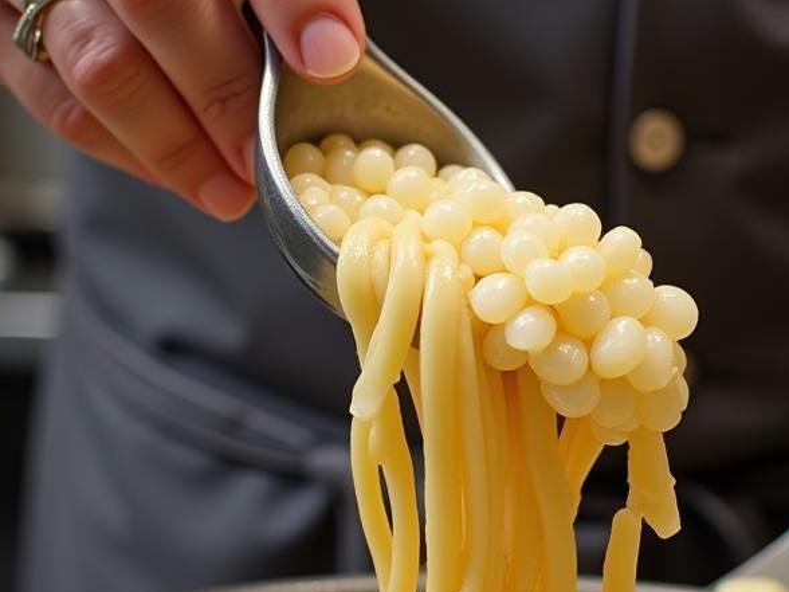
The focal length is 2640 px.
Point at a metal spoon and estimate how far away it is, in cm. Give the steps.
Position in the image: (356, 117)
Edges: (259, 208), (422, 87)
Size in the image = √((422 - 259)² + (208 - 87)²) = 203 px
Actual size ≈ 4.5 cm
Depth = focal length × actual size / size in the image = 2640 × 4.5 / 203 = 58.5 cm
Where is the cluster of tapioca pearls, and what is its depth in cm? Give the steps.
Position in the image: (526, 278)
Edges: (291, 146), (687, 389)
Size in the image = √((687 - 291)² + (389 - 146)²) = 465 px
Actual size ≈ 9.3 cm
Depth = focal length × actual size / size in the image = 2640 × 9.3 / 465 = 52.8 cm
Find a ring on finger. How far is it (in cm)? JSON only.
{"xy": [42, 4], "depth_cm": 58.3}
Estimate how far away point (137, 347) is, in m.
0.783
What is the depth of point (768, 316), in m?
0.760
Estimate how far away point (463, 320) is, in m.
0.532
